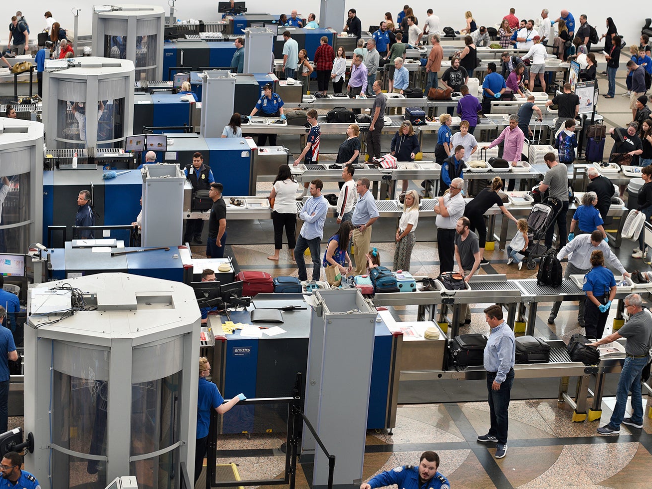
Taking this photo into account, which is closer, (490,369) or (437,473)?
(437,473)

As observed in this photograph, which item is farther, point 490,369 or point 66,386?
point 490,369

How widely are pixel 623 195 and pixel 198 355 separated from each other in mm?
11584

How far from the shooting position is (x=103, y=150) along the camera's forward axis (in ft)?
44.5

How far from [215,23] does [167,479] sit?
20.1 m

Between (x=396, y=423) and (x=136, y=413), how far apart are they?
11.9ft

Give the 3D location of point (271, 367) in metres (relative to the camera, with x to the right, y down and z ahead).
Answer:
(-0.53, 1.18, 9.12)

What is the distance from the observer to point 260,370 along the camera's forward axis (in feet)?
29.9

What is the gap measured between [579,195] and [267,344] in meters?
7.46

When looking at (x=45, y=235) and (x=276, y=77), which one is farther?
(x=276, y=77)

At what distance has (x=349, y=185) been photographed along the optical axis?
1257 centimetres

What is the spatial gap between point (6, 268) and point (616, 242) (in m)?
9.03

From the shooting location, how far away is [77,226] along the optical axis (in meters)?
11.0

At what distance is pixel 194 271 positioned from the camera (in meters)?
10.4

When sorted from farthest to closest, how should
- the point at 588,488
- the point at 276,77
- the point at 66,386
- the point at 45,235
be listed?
the point at 276,77, the point at 45,235, the point at 588,488, the point at 66,386

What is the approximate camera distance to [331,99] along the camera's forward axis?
19.4 metres

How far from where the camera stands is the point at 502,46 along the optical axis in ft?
87.0

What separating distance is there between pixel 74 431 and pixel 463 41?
2310 cm

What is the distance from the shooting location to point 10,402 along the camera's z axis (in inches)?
368

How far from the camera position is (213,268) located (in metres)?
10.6

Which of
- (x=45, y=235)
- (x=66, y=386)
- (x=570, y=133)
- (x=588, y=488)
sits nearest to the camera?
(x=66, y=386)

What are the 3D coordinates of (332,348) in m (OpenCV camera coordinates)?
(0.05, 0.86, 7.95)

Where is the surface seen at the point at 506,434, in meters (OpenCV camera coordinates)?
(1.73, 1.82, 9.13)
